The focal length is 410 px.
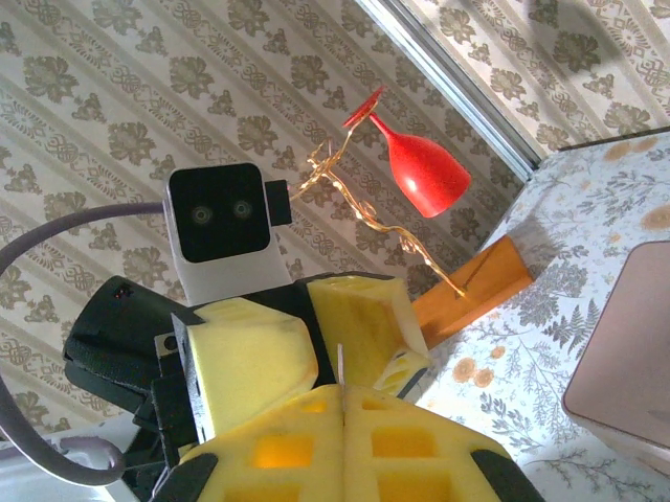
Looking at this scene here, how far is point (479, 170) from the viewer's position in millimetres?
818

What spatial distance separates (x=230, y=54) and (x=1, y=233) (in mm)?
440

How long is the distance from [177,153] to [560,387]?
62.3 cm

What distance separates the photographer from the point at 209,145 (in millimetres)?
667

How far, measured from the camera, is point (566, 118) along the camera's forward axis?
68.8 centimetres

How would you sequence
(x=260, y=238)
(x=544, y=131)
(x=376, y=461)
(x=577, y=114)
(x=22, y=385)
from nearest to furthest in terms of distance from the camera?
(x=376, y=461), (x=260, y=238), (x=22, y=385), (x=577, y=114), (x=544, y=131)

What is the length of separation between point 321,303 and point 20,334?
64.3 centimetres

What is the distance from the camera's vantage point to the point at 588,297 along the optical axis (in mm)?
487

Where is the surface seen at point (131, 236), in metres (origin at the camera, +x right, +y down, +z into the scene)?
(-0.320, -0.021, 0.630)

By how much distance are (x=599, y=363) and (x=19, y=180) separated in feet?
2.482

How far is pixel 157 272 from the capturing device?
0.644 m

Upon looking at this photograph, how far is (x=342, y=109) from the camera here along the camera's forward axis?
2.386ft

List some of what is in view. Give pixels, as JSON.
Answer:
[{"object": "key", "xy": [339, 366]}]

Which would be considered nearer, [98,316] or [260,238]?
[260,238]

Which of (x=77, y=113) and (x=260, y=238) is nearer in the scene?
(x=260, y=238)

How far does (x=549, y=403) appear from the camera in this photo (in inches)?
17.26

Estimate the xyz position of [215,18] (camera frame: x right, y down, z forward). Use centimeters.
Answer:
(-19.9, -37.7, 65.7)

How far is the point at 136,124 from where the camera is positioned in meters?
0.634
